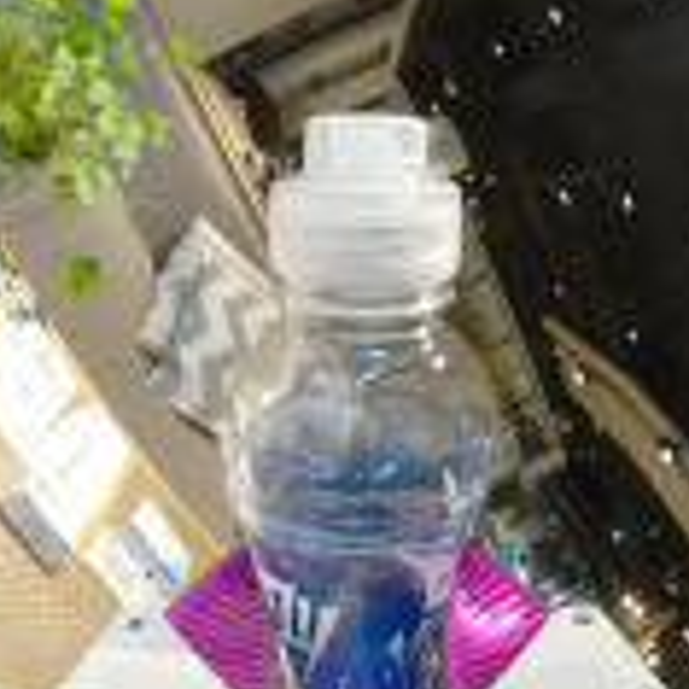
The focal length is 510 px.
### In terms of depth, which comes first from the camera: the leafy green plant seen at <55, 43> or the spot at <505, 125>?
The leafy green plant seen at <55, 43>

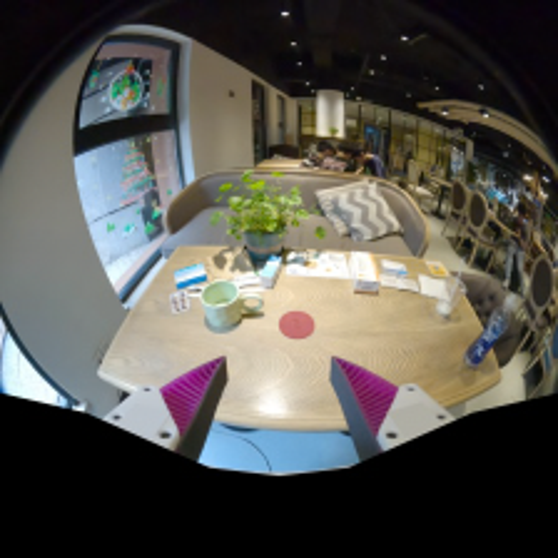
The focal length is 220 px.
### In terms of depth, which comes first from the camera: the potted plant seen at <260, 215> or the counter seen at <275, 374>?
The counter

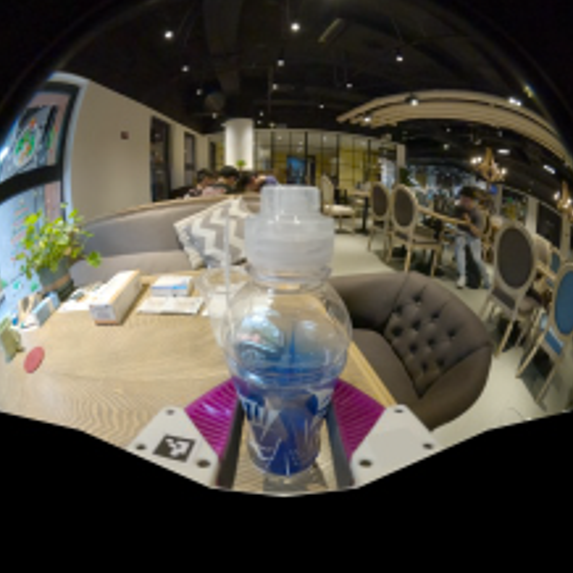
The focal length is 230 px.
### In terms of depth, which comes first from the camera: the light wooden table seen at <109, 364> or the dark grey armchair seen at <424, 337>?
The light wooden table

